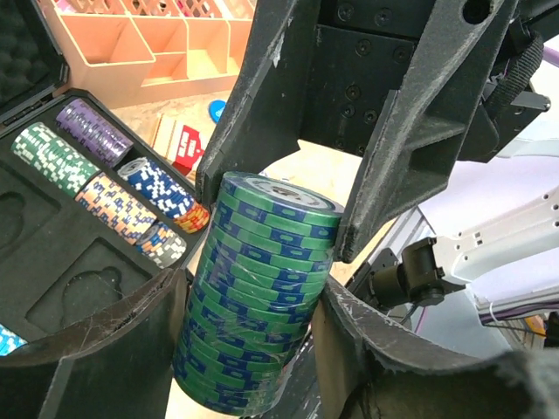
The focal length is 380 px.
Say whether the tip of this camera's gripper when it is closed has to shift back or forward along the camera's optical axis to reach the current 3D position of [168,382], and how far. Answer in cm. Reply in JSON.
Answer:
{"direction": "back", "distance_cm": 2.6}

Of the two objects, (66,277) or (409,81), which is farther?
(66,277)

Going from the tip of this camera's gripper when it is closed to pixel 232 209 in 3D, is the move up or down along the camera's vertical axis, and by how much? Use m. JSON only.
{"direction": "up", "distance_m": 0.026}

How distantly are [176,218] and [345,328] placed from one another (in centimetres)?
33.7

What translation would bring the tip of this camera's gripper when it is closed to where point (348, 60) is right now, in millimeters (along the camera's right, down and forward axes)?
(42, -89, 11)

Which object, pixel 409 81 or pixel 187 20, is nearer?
pixel 409 81

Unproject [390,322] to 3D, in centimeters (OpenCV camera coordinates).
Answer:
(2.7, 2.8, 9.2)

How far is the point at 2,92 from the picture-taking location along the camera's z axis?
33.7cm

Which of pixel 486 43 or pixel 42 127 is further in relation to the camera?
pixel 42 127

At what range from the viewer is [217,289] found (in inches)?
4.21

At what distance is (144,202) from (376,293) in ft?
1.33

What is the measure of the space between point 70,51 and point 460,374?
440 mm

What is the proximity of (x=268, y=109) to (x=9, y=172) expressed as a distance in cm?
30.2

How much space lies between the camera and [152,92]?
48.5 cm

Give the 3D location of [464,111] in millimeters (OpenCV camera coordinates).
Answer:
(68, -36, 141)

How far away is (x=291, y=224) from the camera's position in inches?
3.90

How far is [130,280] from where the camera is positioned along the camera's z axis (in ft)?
1.17

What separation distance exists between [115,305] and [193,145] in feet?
1.39

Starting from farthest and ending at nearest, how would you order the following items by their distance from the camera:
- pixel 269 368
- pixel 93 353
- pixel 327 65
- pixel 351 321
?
1. pixel 327 65
2. pixel 269 368
3. pixel 351 321
4. pixel 93 353

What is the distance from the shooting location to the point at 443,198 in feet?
2.70

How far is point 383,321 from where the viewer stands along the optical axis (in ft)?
0.30

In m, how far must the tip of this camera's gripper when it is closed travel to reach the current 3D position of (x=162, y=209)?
0.27

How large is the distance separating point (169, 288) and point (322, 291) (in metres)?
0.05

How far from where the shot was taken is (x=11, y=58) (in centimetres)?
34.4

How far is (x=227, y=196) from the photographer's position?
0.11 m

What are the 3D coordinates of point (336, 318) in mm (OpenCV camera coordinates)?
(15, 28, 97)

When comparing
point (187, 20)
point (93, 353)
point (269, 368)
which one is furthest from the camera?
point (187, 20)
